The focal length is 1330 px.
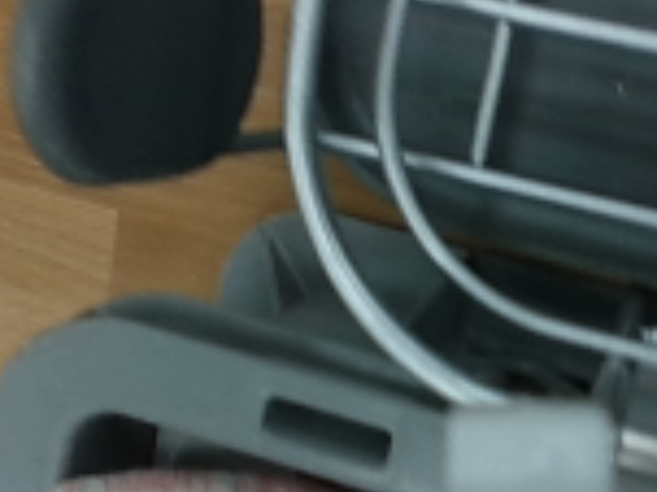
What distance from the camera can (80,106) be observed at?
18.7 cm

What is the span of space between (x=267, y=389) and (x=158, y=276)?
0.138m

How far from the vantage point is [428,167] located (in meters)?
0.261

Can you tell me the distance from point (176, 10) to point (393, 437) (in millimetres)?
72

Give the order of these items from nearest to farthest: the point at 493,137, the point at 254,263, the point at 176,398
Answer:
the point at 176,398, the point at 493,137, the point at 254,263

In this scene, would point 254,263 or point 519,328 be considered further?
point 254,263

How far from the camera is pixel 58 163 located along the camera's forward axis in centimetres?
19.0

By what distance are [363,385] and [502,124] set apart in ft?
0.311

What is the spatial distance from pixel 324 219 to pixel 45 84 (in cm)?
4.3

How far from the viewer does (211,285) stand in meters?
0.335

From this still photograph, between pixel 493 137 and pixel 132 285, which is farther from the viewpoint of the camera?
pixel 132 285

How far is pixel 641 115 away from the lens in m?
0.269

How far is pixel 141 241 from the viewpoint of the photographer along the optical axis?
338mm

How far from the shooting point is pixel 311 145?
195mm

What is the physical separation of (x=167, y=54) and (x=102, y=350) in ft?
0.155

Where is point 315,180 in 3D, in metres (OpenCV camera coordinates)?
(-0.002, -0.010, 0.195)

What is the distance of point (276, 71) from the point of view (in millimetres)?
319

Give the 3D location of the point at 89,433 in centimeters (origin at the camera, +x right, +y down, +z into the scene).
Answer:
(-3.9, 3.1, 21.9)

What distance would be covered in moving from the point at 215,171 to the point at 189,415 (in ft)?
0.415

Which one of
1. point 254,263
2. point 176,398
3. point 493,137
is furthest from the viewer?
point 254,263

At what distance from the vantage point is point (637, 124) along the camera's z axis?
270 mm

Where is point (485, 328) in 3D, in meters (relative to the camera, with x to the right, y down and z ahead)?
(0.034, 0.018, 0.284)
